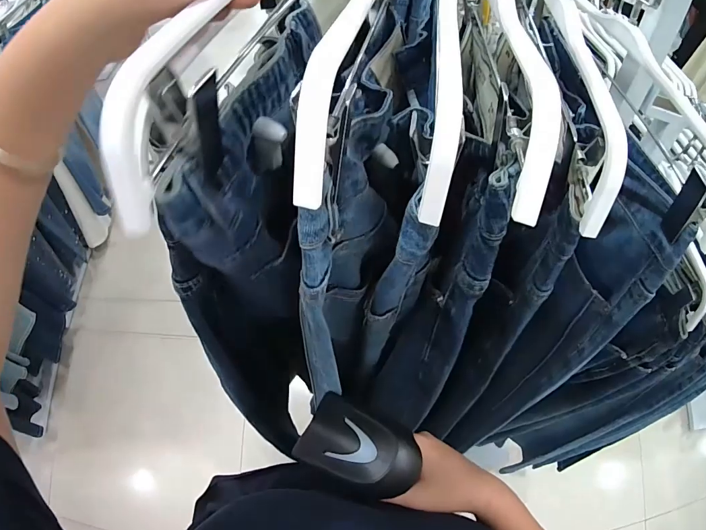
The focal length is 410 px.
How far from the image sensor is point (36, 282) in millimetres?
1038

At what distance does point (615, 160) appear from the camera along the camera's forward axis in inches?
7.39

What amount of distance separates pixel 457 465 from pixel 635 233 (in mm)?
244

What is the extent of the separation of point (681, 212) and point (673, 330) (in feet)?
0.741

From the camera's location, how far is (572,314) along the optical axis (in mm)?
365

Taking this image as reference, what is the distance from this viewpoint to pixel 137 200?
5.57 inches

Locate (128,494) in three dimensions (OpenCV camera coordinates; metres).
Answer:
(-0.743, 0.747, 1.063)

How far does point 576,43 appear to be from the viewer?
229 millimetres

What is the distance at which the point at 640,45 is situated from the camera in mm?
233

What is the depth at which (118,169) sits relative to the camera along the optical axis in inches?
5.07

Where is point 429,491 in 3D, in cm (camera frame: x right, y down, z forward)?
(6.5, 18.8, 30.4)

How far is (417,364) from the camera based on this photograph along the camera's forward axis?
367 mm

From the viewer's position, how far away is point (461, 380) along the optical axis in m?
0.430

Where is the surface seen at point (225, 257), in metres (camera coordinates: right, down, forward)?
(-0.074, -0.005, 0.232)
